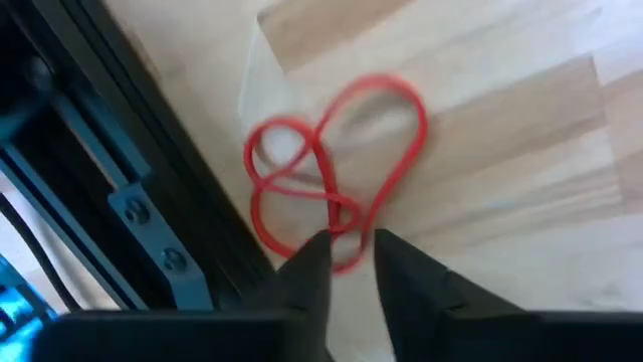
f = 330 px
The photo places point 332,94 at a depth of 92 mm.
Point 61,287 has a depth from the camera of 171 mm.
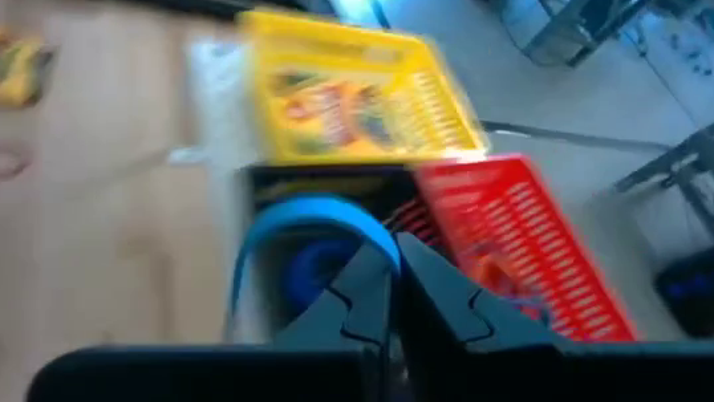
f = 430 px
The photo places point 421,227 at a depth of 256 mm.
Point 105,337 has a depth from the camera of 308 mm.
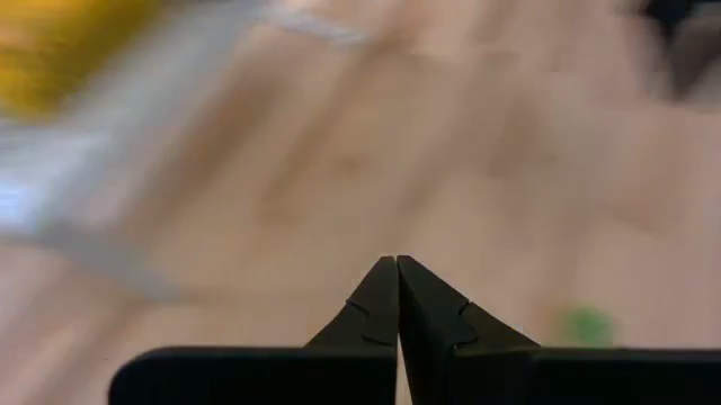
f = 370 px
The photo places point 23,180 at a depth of 308 mm.
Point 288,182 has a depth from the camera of 307 mm.
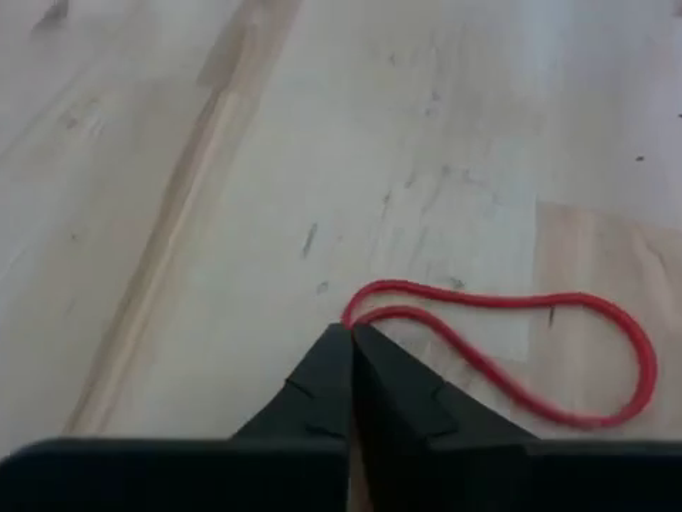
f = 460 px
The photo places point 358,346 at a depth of 92 mm.
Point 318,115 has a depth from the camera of 133 mm.
